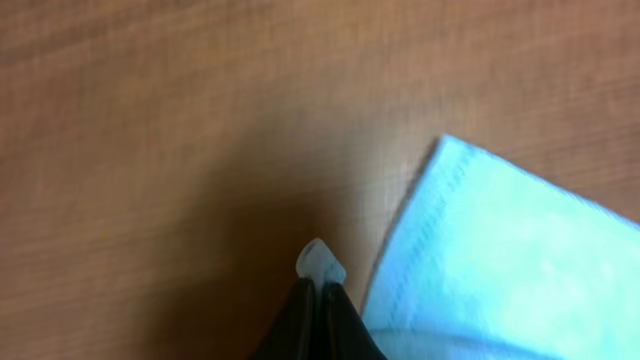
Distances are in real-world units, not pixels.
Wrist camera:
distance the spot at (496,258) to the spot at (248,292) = 7.6 cm.
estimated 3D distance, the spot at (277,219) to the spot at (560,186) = 9.1 cm.
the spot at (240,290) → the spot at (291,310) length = 3.5 cm.
